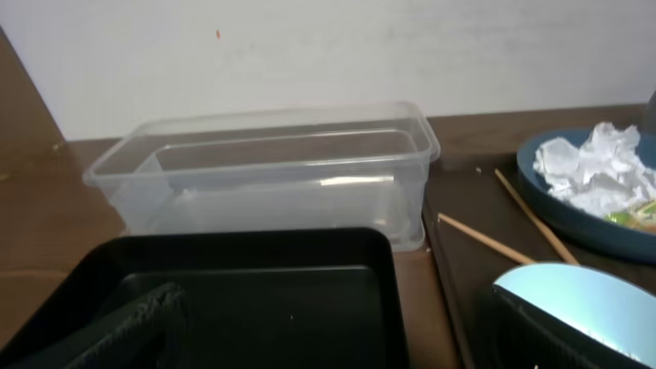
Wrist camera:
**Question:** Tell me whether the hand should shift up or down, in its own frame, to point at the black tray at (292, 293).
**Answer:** In the gripper's own frame, the vertical direction toward the black tray at (292, 293) is down.

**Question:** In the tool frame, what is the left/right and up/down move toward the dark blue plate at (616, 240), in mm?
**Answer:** The gripper should go 241 mm right and 91 mm down.

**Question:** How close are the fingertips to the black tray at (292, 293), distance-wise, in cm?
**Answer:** Looks like 20.7 cm.

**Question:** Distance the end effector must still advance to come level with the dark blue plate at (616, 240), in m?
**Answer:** Still 0.158 m.

